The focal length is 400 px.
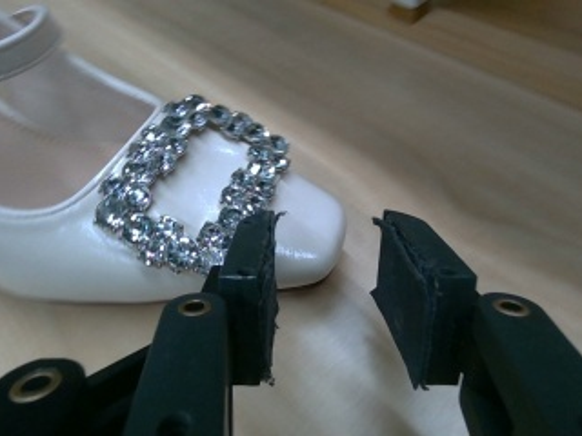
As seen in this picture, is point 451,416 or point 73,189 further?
point 73,189

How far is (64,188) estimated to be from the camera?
16.9 cm

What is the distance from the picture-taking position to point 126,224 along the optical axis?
12.3cm

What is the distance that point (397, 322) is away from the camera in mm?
88

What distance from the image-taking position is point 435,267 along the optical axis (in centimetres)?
7.3

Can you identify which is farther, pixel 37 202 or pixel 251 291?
pixel 37 202

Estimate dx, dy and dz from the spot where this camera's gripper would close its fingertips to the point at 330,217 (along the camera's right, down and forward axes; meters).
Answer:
(0.002, -0.007, 0.003)

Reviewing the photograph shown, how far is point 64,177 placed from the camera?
0.568 ft

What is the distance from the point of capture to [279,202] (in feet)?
0.383

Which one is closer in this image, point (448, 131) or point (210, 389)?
point (210, 389)

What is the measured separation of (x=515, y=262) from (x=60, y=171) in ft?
0.609

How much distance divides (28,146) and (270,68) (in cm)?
12.2

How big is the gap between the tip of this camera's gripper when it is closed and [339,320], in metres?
0.030

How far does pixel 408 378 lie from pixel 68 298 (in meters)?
0.116

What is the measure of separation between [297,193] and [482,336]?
0.069 meters

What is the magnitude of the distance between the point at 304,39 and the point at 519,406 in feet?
0.668

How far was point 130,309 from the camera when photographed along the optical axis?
0.137m

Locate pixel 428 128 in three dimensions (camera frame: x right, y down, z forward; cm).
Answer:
(5.8, -3.8, 16.7)

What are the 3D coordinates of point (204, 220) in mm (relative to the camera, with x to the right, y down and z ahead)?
(-23, 1, 108)

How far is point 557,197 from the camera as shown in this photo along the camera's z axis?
5.57 inches

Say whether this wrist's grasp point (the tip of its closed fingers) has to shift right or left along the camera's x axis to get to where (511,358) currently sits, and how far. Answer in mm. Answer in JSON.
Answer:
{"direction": "right", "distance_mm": 22}

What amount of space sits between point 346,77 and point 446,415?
14.9cm

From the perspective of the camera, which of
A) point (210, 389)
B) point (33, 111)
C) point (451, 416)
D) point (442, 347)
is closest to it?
point (210, 389)

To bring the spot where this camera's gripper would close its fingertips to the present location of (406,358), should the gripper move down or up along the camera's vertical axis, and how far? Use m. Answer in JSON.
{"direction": "down", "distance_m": 0.023}

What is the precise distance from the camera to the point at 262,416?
0.113m

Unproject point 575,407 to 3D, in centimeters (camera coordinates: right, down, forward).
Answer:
(3.5, 2.3, 4.8)

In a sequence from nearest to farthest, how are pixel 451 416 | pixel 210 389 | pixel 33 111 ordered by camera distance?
pixel 210 389, pixel 451 416, pixel 33 111
